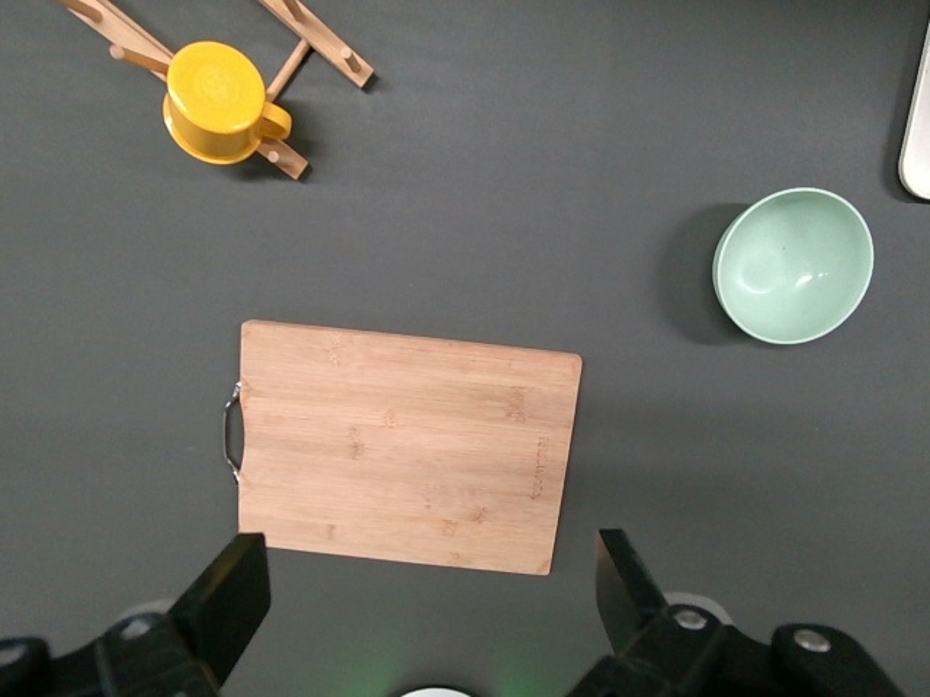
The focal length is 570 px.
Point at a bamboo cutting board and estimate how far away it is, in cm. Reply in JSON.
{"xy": [398, 449], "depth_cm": 56.4}
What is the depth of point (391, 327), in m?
0.550
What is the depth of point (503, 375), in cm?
54.7
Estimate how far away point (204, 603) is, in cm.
11.6
